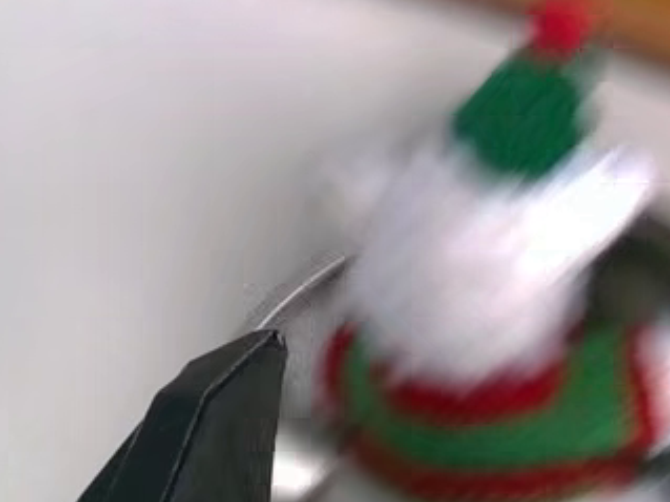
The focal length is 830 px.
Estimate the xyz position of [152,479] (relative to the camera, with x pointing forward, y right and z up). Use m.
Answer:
(0.074, -0.016, -0.021)

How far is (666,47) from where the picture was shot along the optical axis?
25.7 cm

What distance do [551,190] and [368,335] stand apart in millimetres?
52

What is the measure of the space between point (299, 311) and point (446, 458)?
0.083m

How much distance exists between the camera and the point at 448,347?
0.544 ft

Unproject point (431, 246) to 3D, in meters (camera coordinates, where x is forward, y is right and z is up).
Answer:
(0.165, 0.020, 0.001)

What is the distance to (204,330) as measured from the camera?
10.01 inches

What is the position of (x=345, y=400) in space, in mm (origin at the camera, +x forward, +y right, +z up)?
(184, 3, -34)

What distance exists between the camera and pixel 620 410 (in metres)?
0.154

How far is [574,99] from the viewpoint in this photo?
0.158 metres

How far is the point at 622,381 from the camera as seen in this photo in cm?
15.5

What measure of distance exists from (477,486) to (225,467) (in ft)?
0.299

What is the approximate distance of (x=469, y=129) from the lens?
16.6cm

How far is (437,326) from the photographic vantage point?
166 mm

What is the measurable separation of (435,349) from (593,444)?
1.43 inches

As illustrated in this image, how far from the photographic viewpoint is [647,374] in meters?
0.155
